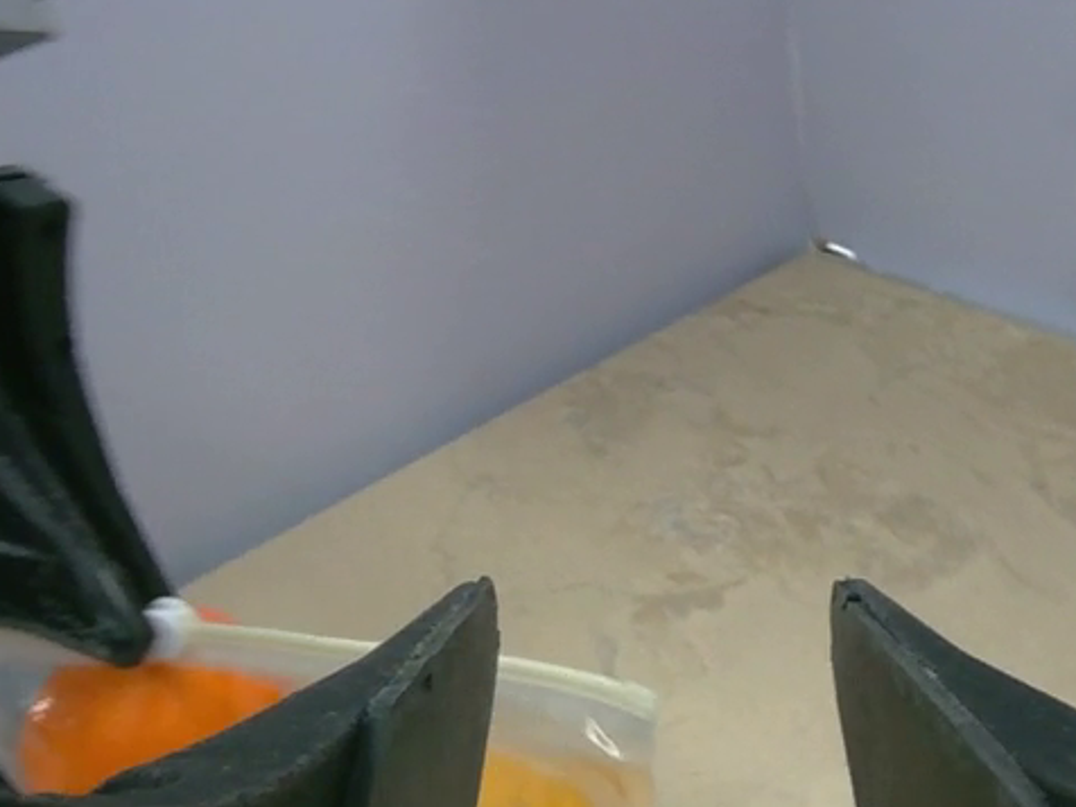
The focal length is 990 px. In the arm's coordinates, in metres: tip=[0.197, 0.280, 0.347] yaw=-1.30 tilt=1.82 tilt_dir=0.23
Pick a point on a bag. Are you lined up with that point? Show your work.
Bag: pixel (75, 719)
Where the gripper would land if lowered straight down: below the picture
Error right in the picture ~ -0.173 m
Error up in the picture ~ 0.066 m
Picture right, in the arm's axes = (cos(yaw), sin(yaw)) = (cos(-1.30), sin(-1.30)) = (0.267, -0.964)
Picture up, in the arm's axes = (-sin(yaw), cos(yaw)) = (0.964, 0.267)
Move = error right * picture right + error up * picture up = -0.173 * (0.267, -0.964) + 0.066 * (0.964, 0.267) = (0.017, 0.184) m
Goal = tip + move = (0.197, 0.280) + (0.017, 0.184) = (0.214, 0.464) m
Distance to move = sqrt(0.017**2 + 0.184**2) = 0.185 m
Lined up (within 0.02 m)? 0.185 >= 0.02, so no
